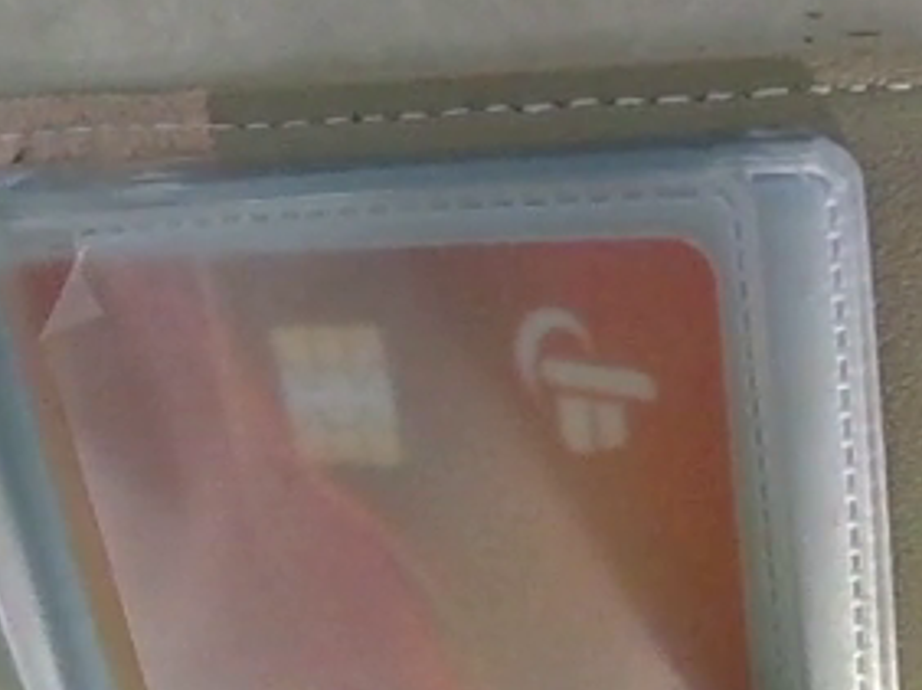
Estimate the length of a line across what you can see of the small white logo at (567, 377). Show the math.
Actual size ~ 1.0 cm
Opposite edges: (518, 335), (630, 431)
Size in the image = sqrt((630 - 518)**2 + (431 - 335)**2) = 148 px
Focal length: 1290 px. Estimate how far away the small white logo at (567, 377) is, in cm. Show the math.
Distance from the camera = focal length * actual size / size in the image = 1290 * 1.0 / 148 = 8.7 cm
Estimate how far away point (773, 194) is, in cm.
8.3
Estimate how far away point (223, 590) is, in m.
0.10
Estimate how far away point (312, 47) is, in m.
0.09
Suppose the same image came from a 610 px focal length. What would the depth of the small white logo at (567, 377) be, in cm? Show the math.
Distance from the camera = focal length * actual size / size in the image = 610 * 1.0 / 148 = 4.1 cm
